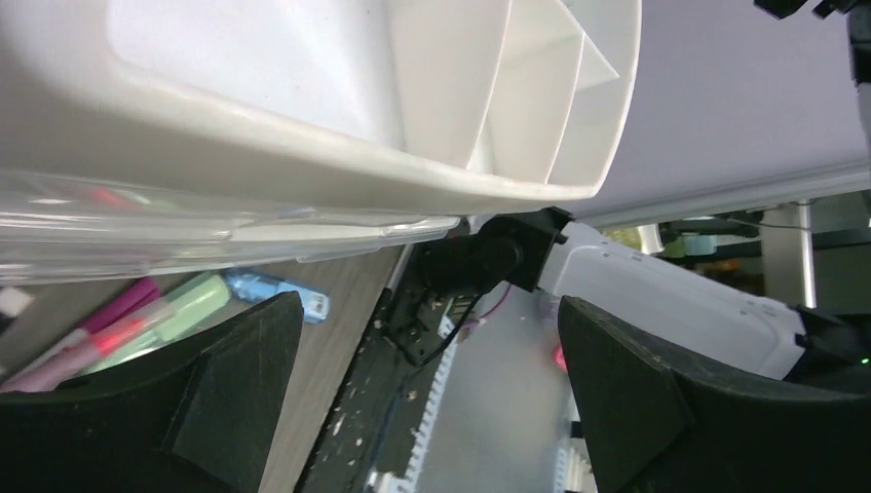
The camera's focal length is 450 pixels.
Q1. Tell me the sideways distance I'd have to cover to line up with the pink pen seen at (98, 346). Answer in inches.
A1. I'd say 6.8 inches to the left.

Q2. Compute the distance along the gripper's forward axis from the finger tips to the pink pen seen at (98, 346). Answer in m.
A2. 0.026 metres.

